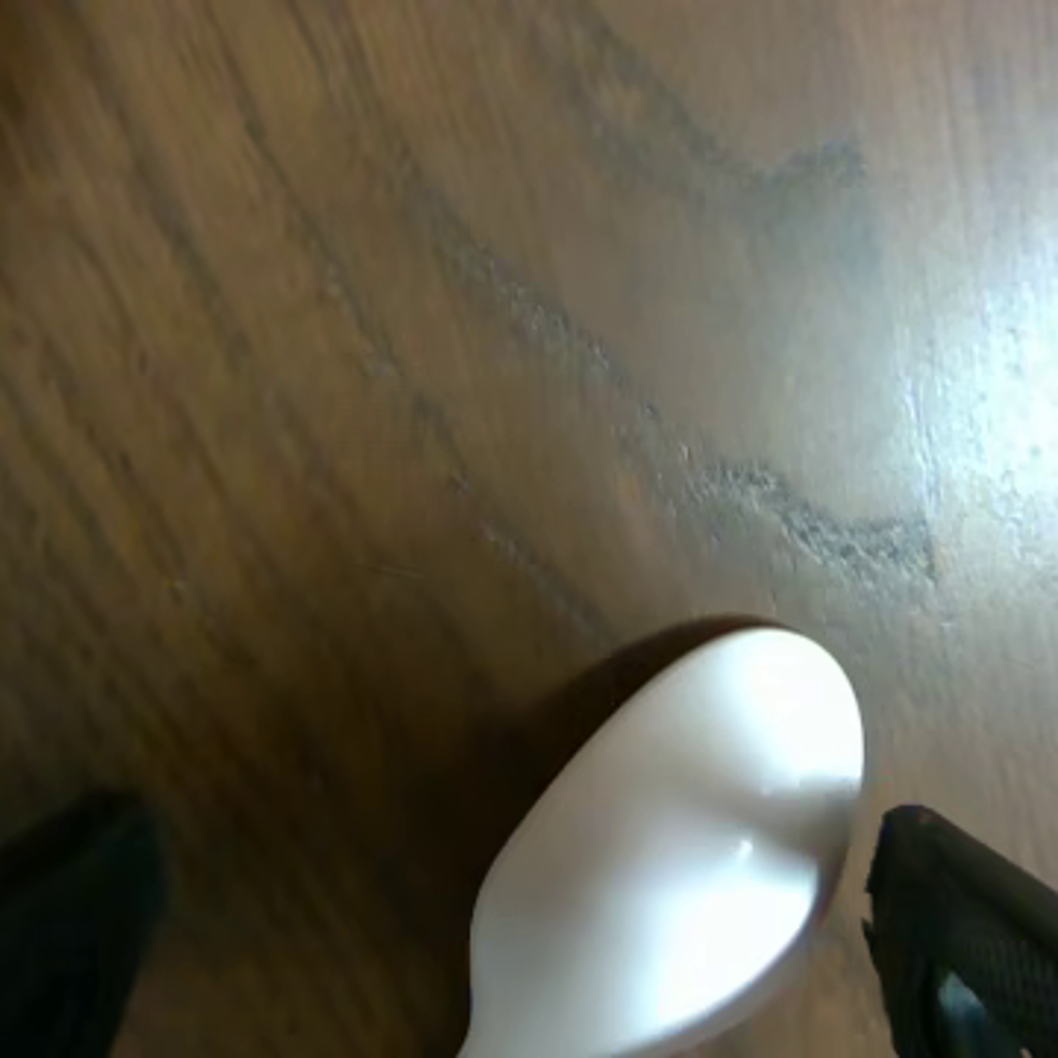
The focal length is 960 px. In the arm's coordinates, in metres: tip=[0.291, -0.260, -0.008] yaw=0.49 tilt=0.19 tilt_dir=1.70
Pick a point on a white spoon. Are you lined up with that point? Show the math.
White spoon: pixel (671, 862)
Where the gripper would land: (506, 867)
Gap right in the image ≈ 0.017 m
Gap up in the image ≈ 0.001 m
Image right, in the arm's axes = (cos(yaw), sin(yaw)) = (cos(0.49), sin(0.49)) = (0.882, 0.471)
Image up, in the arm's axes = (-sin(yaw), cos(yaw)) = (-0.471, 0.882)
Move = gap right · image right + gap up · image up = 0.017 · (0.882, 0.471) + 0.001 · (-0.471, 0.882) = (0.015, 0.009) m
Goal = tip + move = (0.291, -0.260) + (0.015, 0.009) = (0.306, -0.251) m
Length of the move = √(0.015² + 0.009²) = 0.017 m
Lined up (within 0.02 m)? 0.017 < 0.02, so yes
